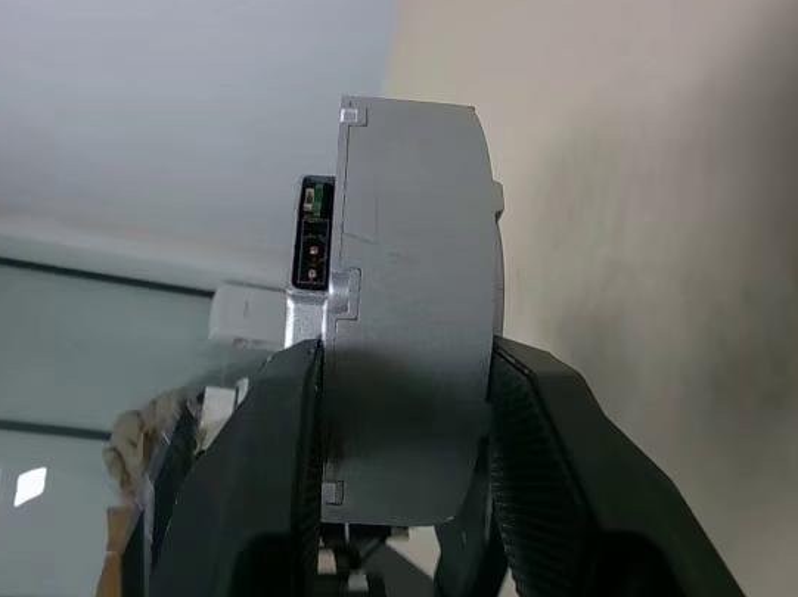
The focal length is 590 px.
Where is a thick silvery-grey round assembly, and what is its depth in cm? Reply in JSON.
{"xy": [416, 322], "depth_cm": 9.0}
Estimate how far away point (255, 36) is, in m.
0.906
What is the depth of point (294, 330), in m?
0.114
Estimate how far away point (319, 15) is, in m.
0.863
